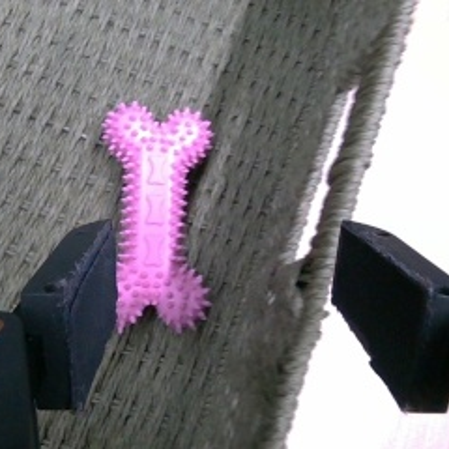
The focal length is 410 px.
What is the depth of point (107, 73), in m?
0.244
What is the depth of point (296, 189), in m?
0.181
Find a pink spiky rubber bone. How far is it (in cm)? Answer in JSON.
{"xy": [156, 214], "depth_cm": 20.2}
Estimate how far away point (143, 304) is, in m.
0.195
